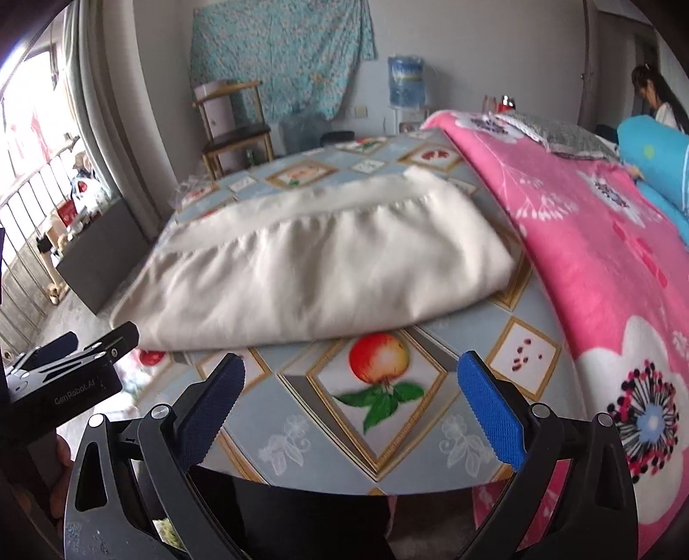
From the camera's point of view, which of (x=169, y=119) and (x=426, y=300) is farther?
(x=169, y=119)

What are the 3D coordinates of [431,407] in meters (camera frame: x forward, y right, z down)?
(0.194, 0.066, 0.103)

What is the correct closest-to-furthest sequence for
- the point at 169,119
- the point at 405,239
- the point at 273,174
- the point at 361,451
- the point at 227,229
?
the point at 361,451, the point at 405,239, the point at 227,229, the point at 273,174, the point at 169,119

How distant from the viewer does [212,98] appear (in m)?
1.134

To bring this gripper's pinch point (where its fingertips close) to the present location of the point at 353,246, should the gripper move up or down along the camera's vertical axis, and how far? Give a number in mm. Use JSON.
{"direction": "up", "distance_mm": 77}

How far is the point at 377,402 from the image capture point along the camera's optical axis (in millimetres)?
204

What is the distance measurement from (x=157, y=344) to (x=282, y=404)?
0.551 feet

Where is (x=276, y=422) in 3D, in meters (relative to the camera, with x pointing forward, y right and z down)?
(0.197, -0.064, 0.120)

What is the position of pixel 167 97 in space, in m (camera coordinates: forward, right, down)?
(1.047, -1.166, -1.173)

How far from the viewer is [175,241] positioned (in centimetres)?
36.1

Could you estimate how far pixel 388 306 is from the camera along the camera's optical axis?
0.804 ft

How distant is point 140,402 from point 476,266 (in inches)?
15.56

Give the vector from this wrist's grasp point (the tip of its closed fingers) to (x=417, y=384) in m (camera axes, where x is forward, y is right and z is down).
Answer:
(0.082, 0.056, 0.051)

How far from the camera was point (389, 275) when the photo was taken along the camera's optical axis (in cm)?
25.6

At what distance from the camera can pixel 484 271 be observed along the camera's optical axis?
23.6cm

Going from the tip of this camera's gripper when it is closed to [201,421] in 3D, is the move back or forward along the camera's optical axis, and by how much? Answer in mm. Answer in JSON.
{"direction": "back", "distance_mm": 61}

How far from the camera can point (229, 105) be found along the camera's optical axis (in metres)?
1.407

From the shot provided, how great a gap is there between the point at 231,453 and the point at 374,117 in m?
2.056

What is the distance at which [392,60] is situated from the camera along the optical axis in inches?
49.50

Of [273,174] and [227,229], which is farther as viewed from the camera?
[273,174]

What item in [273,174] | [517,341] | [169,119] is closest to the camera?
[517,341]

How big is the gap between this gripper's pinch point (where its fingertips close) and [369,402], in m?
0.100

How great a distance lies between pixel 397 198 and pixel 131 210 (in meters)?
1.541

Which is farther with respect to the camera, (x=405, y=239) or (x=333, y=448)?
(x=405, y=239)

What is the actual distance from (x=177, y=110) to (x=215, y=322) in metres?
1.797

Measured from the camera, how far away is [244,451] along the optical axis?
0.590ft

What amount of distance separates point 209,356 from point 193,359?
22mm
